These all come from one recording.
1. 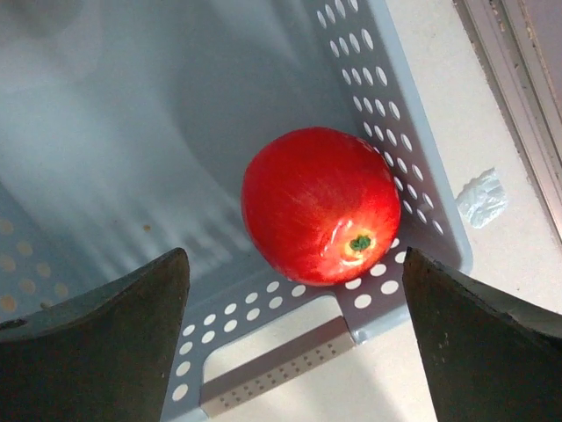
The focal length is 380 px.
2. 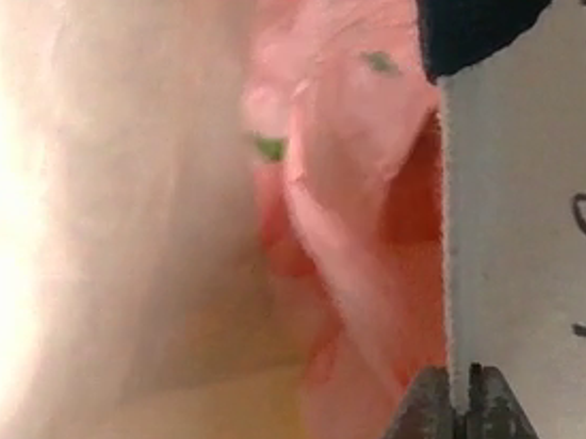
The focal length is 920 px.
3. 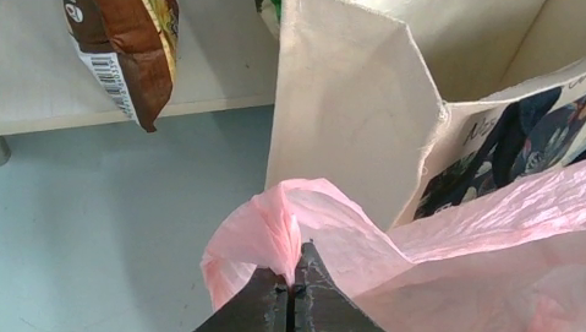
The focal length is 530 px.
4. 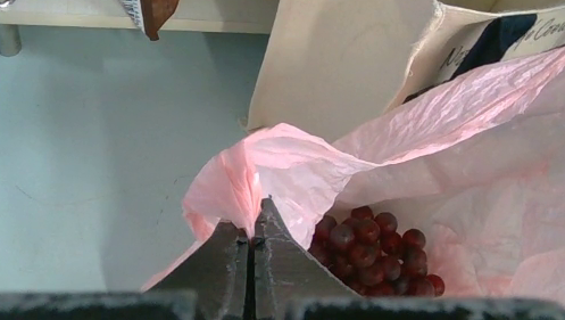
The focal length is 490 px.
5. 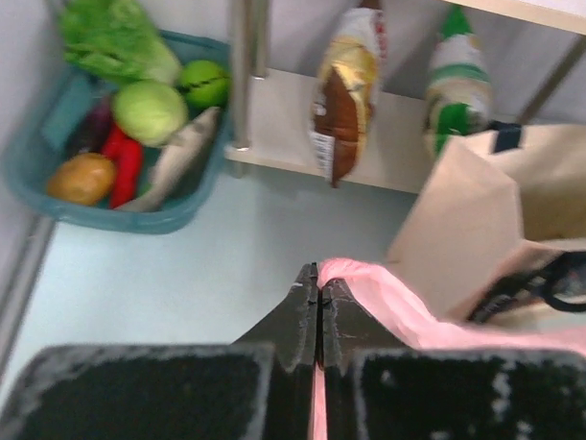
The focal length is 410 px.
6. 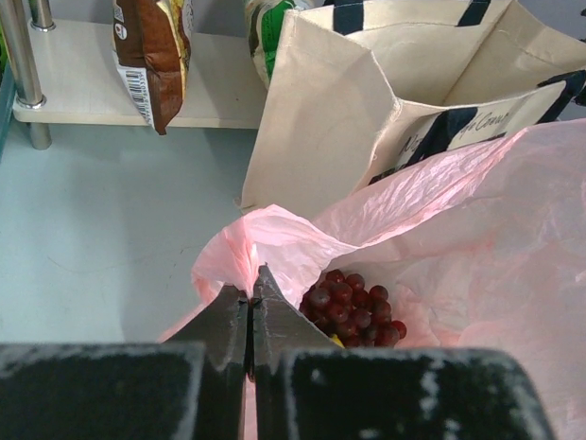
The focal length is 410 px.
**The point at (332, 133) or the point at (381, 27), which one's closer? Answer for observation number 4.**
point at (381, 27)

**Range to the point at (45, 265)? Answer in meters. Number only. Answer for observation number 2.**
0.286

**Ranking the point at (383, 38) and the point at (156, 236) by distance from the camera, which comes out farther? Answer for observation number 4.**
point at (156, 236)

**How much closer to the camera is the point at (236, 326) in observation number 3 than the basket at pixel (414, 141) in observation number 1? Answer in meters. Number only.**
0.065

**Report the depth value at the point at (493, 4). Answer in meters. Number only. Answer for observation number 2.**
0.128

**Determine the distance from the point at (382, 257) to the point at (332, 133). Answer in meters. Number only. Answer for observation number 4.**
0.110

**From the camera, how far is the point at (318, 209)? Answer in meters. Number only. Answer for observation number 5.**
0.634

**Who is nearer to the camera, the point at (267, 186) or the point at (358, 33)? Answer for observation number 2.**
point at (358, 33)

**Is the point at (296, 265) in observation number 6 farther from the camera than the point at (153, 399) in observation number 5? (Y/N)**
Y

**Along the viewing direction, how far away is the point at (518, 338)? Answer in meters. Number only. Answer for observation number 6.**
0.333

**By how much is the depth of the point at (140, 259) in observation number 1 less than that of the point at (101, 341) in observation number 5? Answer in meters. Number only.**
0.263

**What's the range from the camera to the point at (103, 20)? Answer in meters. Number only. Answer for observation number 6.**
0.595

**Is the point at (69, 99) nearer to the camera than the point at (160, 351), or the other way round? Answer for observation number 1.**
point at (160, 351)

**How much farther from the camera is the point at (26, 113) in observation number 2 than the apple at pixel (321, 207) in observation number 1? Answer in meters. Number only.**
0.104

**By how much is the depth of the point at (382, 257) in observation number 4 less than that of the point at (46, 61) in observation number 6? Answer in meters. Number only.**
0.079

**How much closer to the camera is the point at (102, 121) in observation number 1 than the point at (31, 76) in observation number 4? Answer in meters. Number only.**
0.274

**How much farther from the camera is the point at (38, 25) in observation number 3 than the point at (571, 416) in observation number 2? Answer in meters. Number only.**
0.381

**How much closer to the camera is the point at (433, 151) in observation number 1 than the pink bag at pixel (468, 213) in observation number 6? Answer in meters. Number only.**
0.213

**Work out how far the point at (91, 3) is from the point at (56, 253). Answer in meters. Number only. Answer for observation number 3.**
0.214

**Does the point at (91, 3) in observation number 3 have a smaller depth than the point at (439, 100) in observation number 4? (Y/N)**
N

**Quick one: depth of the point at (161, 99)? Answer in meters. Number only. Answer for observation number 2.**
0.292

